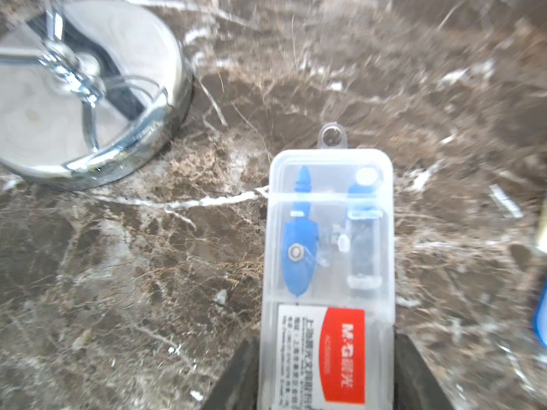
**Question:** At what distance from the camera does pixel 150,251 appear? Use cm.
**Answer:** 20.6

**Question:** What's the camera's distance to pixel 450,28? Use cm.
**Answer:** 21.8

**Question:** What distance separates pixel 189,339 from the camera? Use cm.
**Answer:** 18.7

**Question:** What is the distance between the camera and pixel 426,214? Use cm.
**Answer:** 18.1

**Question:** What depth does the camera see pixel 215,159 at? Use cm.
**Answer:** 21.7

